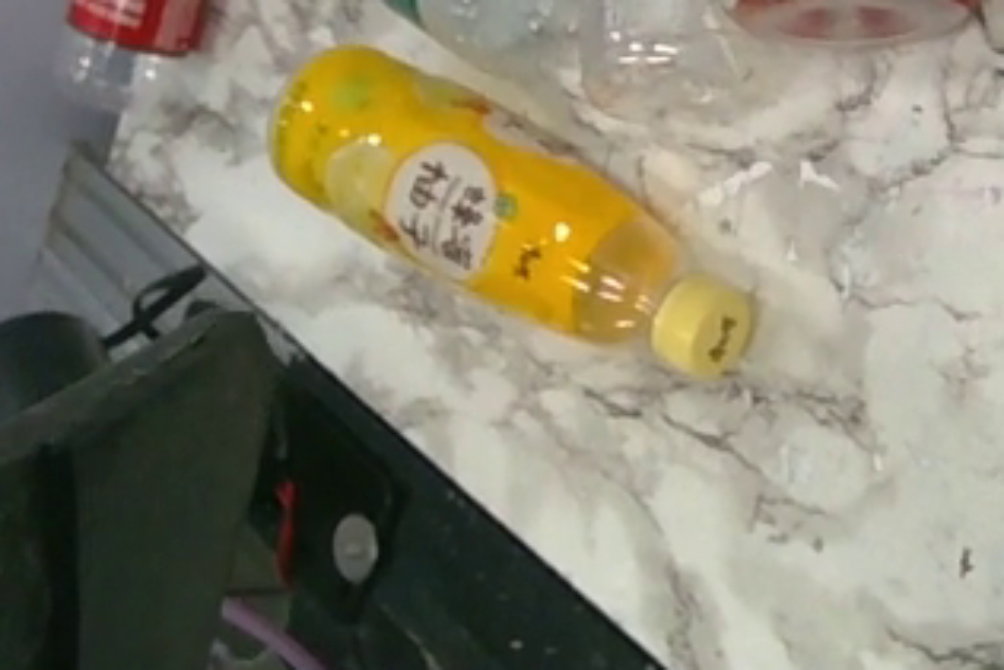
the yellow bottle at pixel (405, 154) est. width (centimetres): 5.6
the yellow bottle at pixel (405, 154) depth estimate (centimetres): 49.7
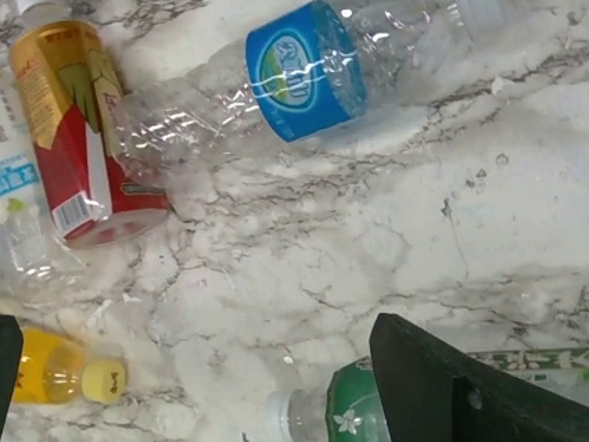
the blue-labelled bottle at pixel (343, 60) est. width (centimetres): 6.0
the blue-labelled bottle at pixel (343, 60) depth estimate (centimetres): 28.8
